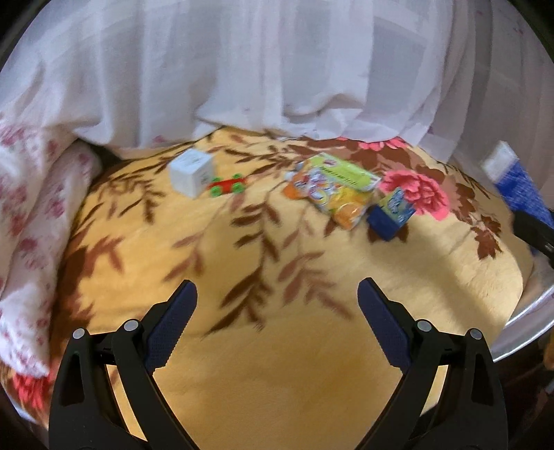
How far back from the lens is the surface at column 119, row 295? Report lengths in m. Answer in a sentence.
Answer:
The distance between the camera and the surface at column 119, row 295 comes out to 0.225 m.
depth of the surface at column 179, row 249
Report lengths in m. Answer in a sentence.
Answer:
The surface at column 179, row 249 appears at a camera distance of 0.275 m.
With the surface at column 392, row 345 as zero, what's the depth of the surface at column 226, row 268? Report lengths in m. Answer in a sentence.
Answer:
The front-to-back separation from the surface at column 392, row 345 back to the surface at column 226, row 268 is 0.199 m.
From the camera's point of view, is the surface at column 106, row 156 more than 0.19 m away?
Answer:
yes
Quick sanity check: the surface at column 355, row 390 more than 0.3 m out from the camera?
Answer:
no
I'm wondering how far the surface at column 392, row 345 is from the surface at column 119, row 295. Report lengths in m. Answer in a sentence.
Answer:
As the crow flies, the surface at column 119, row 295 to the surface at column 392, row 345 is 0.315 m.
Can you tell if the surface at column 103, row 231 is more than 0.5 m away from the camera?
Answer:
no
I'd like to know the distance between the surface at column 106, row 156 and the surface at column 179, row 249. Report lengths in m. Answer in a sentence.
Answer:
From the surface at column 106, row 156 to the surface at column 179, row 249 it is 0.450 m.
